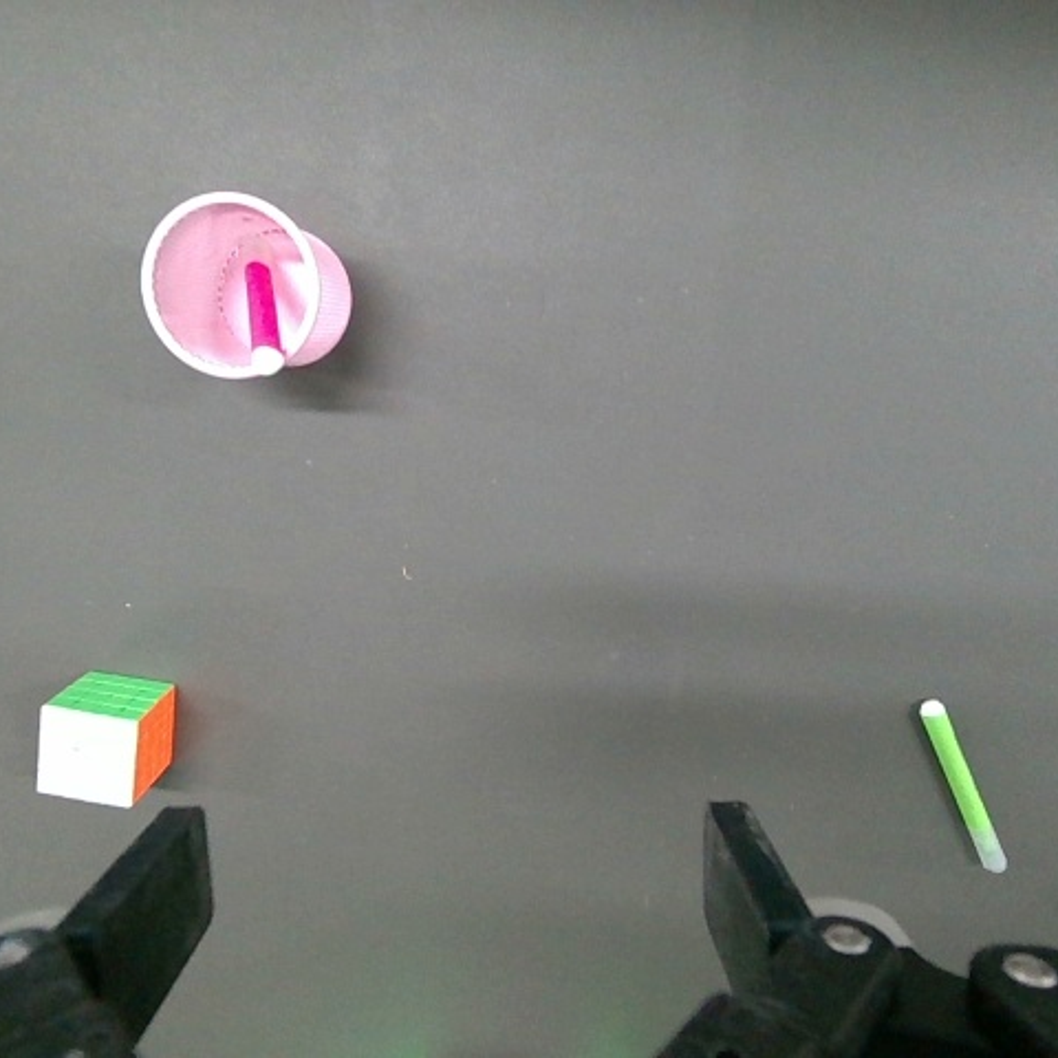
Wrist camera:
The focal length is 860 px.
**Moving the center of a region of interest from the pink marker located at 270,358 over to the colour cube located at 106,728, is the horizontal move to the left or right?**
Left

**Seen from the reverse side of a transparent slide of this photo, which side of the pink marker located at 270,358 is the colour cube located at 106,728 on: right or left?**
Right

**To grab the pale pink cup located at 201,247, should the gripper move toward the right or left side of the image?**
Left

**To remove the pale pink cup located at 201,247 from the shot by discarding one half, right or left, which half goes?**
Left

